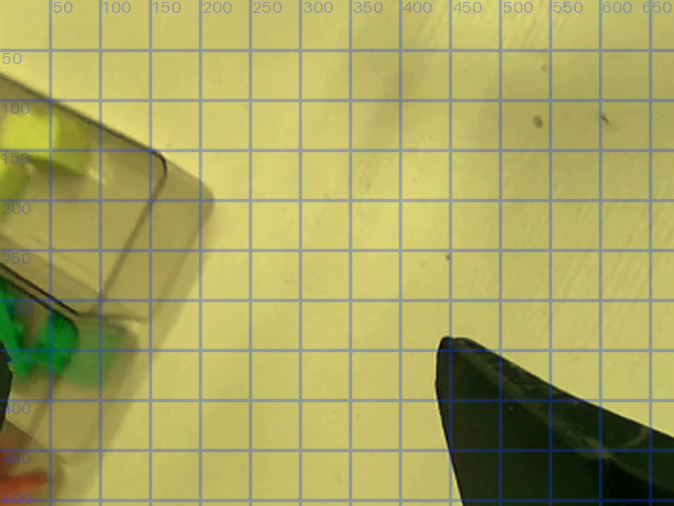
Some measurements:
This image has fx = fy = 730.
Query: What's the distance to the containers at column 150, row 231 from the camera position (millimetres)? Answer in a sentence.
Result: Relative to the camera, the containers at column 150, row 231 sit at a depth of 314 mm.
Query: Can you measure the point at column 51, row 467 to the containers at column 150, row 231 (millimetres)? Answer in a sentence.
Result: distance from the point at column 51, row 467 to the containers at column 150, row 231 is roughly 136 mm
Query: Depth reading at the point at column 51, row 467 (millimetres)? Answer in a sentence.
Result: Seen from the camera, the point at column 51, row 467 lies at a depth of 349 mm.
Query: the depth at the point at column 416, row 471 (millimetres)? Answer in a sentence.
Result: From where the picture was taken, the point at column 416, row 471 is about 324 mm away.
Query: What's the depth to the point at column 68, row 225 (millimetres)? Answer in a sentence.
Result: Looking through the camera, the point at column 68, row 225 is about 373 mm away.
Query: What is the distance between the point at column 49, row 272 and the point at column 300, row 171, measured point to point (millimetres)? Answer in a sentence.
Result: The distance separating the point at column 49, row 272 and the point at column 300, row 171 is roughly 141 mm.
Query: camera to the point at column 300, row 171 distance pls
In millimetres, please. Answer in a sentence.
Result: Seen from the camera, the point at column 300, row 171 lies at a depth of 353 mm.
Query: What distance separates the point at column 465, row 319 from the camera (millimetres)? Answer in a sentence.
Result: From the lens, the point at column 465, row 319 is about 329 mm away.
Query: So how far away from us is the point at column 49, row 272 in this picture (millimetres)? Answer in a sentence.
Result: From the lens, the point at column 49, row 272 is about 366 mm away.
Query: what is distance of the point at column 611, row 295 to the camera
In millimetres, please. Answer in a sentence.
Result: The scene depth at the point at column 611, row 295 is 320 mm.
